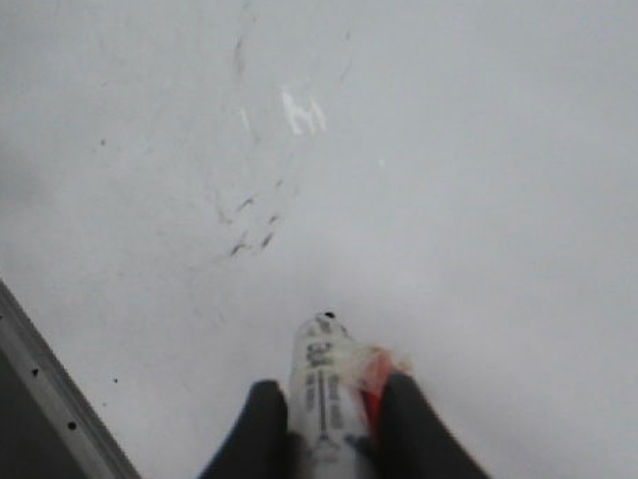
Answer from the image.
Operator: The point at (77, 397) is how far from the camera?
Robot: The point at (77, 397) sits about 10.6 inches away.
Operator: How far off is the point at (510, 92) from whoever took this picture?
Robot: 7.1 inches.
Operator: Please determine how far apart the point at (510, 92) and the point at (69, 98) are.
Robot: They're about 7.2 inches apart.
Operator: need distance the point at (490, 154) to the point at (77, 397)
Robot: Roughly 7.3 inches.
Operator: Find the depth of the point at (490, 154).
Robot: Its depth is about 7.2 inches.
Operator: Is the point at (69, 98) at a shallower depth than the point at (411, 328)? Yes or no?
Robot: no
